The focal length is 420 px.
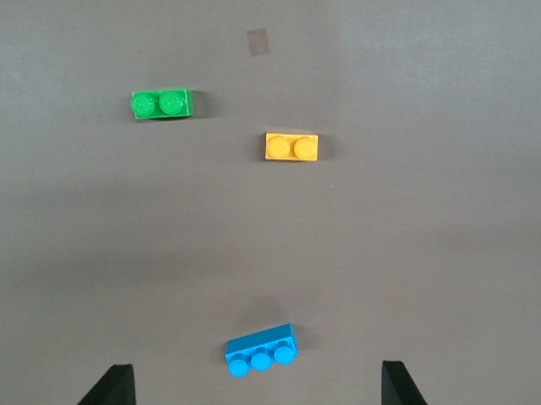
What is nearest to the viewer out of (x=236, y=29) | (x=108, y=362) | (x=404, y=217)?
(x=236, y=29)

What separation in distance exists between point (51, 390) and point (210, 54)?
528 mm

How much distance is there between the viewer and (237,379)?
0.611 metres

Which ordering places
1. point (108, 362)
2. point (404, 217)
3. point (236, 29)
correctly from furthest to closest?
point (108, 362) > point (404, 217) > point (236, 29)

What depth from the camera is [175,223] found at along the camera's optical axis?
55.9 centimetres

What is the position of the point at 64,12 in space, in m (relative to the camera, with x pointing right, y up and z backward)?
(-0.243, 0.224, -0.503)

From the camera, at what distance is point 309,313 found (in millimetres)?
588

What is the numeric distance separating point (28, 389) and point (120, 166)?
36.3 cm

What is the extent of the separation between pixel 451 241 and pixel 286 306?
0.246 metres

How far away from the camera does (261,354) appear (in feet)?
1.805

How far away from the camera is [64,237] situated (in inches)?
22.14

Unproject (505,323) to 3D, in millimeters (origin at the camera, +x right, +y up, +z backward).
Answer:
(346, -178, -592)

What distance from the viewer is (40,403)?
2.022 ft

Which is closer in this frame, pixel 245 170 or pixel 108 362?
pixel 245 170

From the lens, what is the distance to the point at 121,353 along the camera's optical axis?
1.969 ft

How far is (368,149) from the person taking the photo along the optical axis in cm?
53.8

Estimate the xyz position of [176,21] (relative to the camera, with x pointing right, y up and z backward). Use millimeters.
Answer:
(-112, 216, -505)

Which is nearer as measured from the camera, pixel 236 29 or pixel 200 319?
pixel 236 29

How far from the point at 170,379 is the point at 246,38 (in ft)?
1.588

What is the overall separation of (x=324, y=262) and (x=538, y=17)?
16.05 inches

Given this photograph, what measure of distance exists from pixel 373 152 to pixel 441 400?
1.309 feet

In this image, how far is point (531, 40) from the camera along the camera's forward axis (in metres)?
0.509

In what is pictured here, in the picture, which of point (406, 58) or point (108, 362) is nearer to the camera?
point (406, 58)
